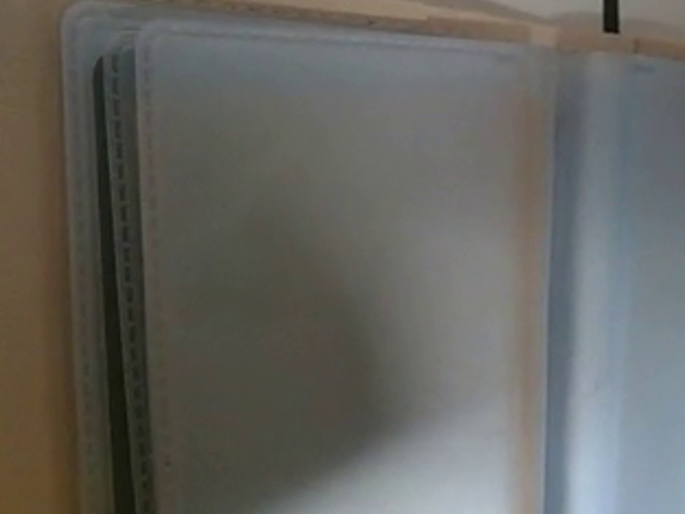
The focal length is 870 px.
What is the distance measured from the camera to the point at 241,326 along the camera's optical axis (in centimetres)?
10.3

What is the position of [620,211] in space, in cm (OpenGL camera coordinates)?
(4.3, 0.7, -13.2)

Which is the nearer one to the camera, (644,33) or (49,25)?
(49,25)

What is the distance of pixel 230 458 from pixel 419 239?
3.6cm

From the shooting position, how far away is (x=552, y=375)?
5.03 inches

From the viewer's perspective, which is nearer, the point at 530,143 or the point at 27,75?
the point at 27,75

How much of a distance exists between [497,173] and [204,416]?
2.01 inches

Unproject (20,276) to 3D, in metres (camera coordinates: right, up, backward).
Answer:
(-0.033, -0.002, -0.095)

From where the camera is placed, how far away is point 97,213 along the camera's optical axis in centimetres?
9.7

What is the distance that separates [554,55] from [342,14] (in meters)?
0.034

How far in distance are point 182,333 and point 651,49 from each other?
0.092 metres

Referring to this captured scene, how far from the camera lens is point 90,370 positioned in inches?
3.83

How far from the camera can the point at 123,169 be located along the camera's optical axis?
3.71 inches

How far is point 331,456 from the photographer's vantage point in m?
0.110

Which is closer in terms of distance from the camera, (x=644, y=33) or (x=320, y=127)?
(x=320, y=127)

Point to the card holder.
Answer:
(351, 322)

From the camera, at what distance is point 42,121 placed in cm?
9.5

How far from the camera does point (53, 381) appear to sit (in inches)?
3.83
